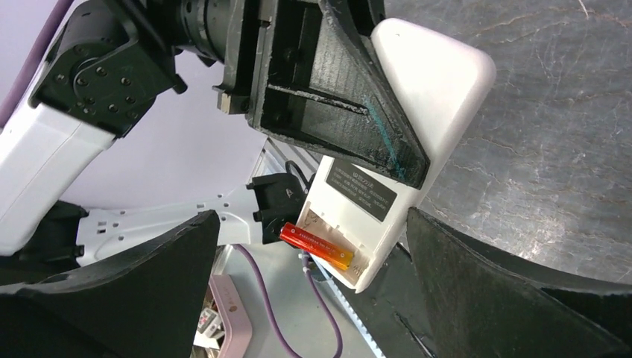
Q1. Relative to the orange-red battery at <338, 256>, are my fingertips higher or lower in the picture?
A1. Higher

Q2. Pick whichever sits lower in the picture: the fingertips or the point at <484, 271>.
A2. The point at <484, 271>

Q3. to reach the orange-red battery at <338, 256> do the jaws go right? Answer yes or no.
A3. Yes

